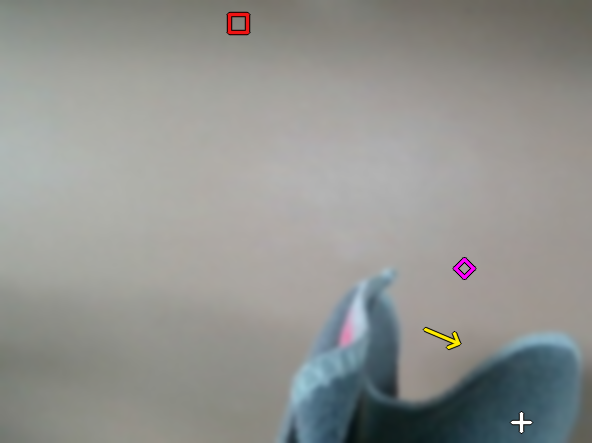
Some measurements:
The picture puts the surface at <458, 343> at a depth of 490 mm.
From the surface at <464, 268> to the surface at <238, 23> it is 321 mm.
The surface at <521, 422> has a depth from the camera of 162 mm.
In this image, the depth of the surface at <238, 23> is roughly 591 mm.
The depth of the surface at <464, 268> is 492 mm.
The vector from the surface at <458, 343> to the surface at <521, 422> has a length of 338 mm.
